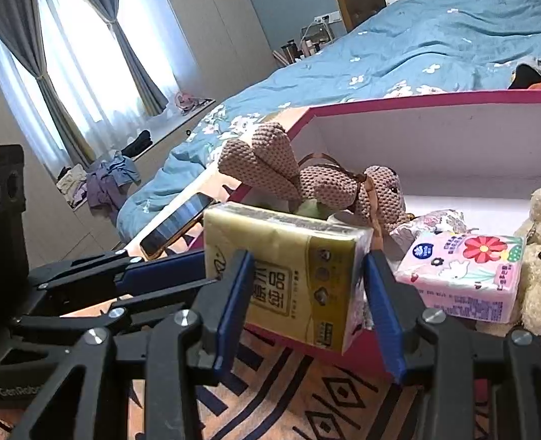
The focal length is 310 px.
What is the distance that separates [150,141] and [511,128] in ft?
7.622

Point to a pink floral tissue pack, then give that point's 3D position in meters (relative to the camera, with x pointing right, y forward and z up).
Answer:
(464, 278), at (0.099, 0.137, -0.034)

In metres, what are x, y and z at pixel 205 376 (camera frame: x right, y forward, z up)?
(-0.017, 0.072, -0.041)

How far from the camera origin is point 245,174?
0.269 meters

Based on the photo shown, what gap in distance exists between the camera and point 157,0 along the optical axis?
192.8 cm

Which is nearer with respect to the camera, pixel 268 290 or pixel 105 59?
pixel 268 290

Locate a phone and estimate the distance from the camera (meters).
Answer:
(178, 225), 0.497 meters

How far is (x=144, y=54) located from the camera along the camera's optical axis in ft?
7.071

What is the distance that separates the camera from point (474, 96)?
0.733ft

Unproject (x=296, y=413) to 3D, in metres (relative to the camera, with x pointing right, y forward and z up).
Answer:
(0.016, 0.212, -0.155)

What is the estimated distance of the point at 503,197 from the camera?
0.811 ft

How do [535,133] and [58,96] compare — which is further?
[58,96]

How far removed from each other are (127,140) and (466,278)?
2647 millimetres

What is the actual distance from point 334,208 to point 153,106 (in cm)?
249.5

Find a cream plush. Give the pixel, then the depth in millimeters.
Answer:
(540, 268), 135 millimeters

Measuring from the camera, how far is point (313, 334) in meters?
0.118

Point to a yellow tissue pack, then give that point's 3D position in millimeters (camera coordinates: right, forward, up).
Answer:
(293, 273), at (9, 117, -20)

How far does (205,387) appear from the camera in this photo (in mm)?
262

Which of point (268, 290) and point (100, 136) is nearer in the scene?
point (268, 290)

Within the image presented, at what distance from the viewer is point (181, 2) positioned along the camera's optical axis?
196.5cm

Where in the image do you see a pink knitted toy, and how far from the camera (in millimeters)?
(319, 182), 250 millimeters

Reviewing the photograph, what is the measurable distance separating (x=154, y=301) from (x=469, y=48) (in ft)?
3.981
